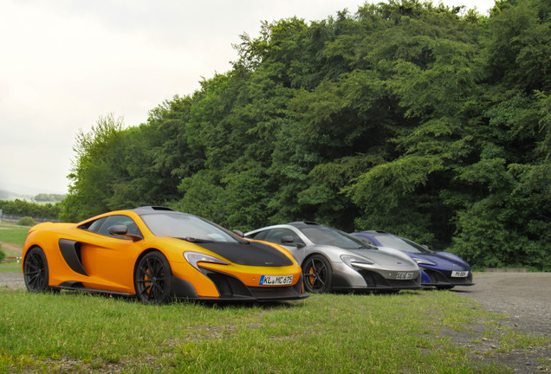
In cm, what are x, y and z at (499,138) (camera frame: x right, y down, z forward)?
(1113, -239, 2459)

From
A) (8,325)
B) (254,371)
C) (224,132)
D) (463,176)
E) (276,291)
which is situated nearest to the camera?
(254,371)

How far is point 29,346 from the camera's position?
3715 mm

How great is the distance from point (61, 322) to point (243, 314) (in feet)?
6.75

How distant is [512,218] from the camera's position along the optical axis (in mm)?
23328

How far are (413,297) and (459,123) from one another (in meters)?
18.3

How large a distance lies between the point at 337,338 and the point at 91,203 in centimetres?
6394

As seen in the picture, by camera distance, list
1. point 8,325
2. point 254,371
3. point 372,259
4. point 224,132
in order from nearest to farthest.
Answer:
1. point 254,371
2. point 8,325
3. point 372,259
4. point 224,132

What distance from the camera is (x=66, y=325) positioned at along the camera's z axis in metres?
4.51

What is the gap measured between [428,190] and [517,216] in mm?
6044

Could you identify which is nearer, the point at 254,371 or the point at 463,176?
the point at 254,371

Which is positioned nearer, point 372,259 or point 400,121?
point 372,259

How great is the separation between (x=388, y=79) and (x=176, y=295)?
25649mm

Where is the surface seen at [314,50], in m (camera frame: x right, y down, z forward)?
(3.11, -11.02, 39.97)

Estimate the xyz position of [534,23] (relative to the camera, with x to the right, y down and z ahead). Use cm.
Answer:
(1245, -786, 2383)

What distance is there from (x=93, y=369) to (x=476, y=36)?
34.1 metres

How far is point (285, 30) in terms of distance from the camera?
43219 mm

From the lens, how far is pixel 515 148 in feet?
81.8

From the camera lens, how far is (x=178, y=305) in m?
6.05

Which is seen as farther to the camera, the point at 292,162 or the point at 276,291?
the point at 292,162

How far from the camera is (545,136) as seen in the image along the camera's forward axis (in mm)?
21781

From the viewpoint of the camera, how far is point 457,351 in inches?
168

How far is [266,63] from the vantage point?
42188 millimetres
